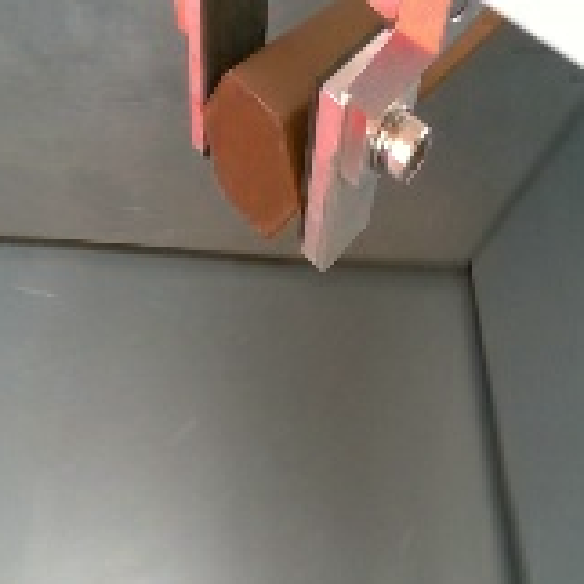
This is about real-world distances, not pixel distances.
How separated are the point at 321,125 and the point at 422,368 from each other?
253 millimetres

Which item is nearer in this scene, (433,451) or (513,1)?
(513,1)

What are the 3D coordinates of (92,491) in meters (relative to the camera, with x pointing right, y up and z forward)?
(-0.108, -0.081, 0.299)

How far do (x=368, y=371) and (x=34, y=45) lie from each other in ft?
0.831

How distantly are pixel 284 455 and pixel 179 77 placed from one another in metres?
0.181

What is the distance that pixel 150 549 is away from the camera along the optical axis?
0.948ft

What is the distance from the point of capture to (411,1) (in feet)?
0.330

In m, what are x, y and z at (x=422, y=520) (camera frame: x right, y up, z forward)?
(0.069, -0.092, 0.310)

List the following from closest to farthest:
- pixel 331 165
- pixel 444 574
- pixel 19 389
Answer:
1. pixel 331 165
2. pixel 444 574
3. pixel 19 389

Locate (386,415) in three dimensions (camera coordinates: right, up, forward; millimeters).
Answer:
(54, -54, 335)

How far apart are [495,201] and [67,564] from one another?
11.66 inches

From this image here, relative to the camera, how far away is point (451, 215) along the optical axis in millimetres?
368

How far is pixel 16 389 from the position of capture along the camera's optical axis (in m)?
0.320

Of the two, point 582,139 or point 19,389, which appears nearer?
point 19,389

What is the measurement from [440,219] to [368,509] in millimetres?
145

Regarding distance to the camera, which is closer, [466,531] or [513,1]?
[513,1]

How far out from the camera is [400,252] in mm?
371

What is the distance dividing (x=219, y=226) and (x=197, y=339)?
0.057 metres

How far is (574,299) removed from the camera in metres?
0.323

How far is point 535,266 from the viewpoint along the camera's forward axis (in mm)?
345

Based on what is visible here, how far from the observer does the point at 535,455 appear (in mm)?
309

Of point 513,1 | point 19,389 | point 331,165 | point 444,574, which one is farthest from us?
point 19,389

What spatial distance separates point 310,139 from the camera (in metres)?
0.126
